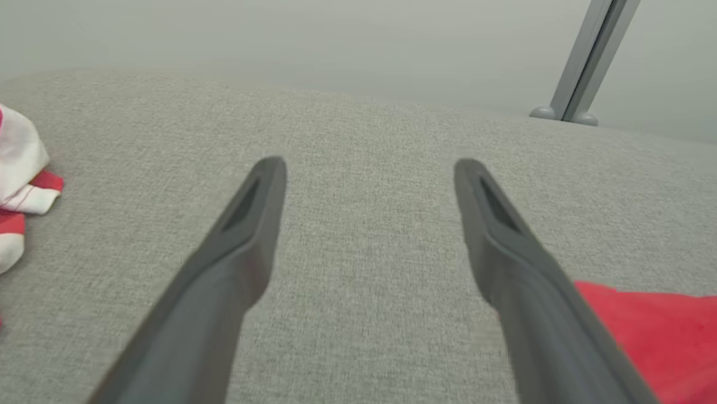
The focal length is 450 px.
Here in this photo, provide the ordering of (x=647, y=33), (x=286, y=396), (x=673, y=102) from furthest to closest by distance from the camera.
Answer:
1. (x=673, y=102)
2. (x=647, y=33)
3. (x=286, y=396)

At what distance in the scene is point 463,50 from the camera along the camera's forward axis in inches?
25.37

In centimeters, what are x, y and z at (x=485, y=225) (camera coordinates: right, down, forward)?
(2.4, 0.4, 8.3)

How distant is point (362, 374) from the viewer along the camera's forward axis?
7.53 inches

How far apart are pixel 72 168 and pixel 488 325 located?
25.8cm

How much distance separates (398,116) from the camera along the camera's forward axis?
0.37 meters

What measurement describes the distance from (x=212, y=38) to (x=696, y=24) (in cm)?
73.0

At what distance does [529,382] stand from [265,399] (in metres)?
0.14

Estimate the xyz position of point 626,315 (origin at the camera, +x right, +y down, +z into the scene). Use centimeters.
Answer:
(12.5, 5.3, 20.6)

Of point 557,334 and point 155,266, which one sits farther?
point 155,266

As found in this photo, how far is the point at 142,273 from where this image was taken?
221 mm

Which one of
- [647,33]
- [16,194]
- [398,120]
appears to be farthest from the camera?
[647,33]

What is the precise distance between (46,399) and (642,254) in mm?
297

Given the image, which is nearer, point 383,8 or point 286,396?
point 286,396

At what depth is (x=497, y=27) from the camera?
2.017 feet

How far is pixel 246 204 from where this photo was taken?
9.1 cm

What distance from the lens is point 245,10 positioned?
2.110 ft

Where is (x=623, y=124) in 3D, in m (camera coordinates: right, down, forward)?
(0.441, -0.127, 0.698)

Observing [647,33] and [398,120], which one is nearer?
[398,120]

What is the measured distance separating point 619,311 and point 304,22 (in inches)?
22.89

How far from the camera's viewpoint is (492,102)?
2.280 feet

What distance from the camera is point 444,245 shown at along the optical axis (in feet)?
0.82

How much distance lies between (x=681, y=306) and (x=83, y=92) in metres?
0.44
